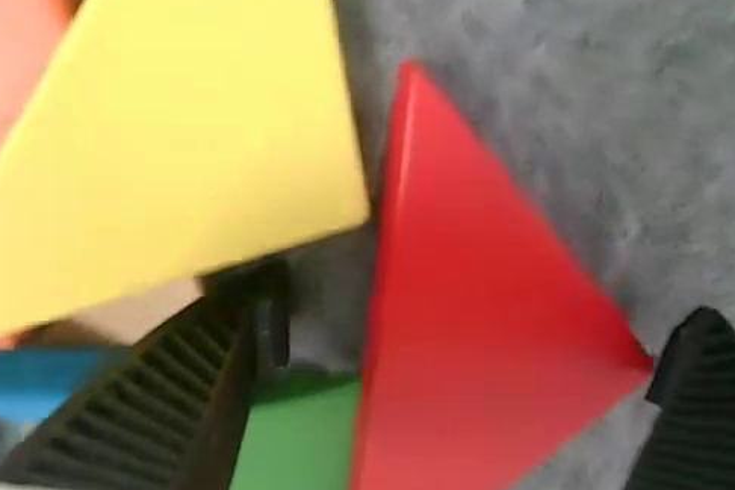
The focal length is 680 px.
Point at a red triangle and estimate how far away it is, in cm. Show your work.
Position in the image: (458, 268)
Edge pixels: (369, 299), (628, 327)
Size in pixels = sqrt((628 - 369)**2 + (327 - 299)**2) = 261 px
Physical size ~ 4.3 cm
Depth = focal length * physical size / size in pixels = 680 * 4.3 / 261 = 11.2 cm
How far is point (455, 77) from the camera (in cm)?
10.2
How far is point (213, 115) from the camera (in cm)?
8.9
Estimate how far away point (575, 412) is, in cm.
11.5
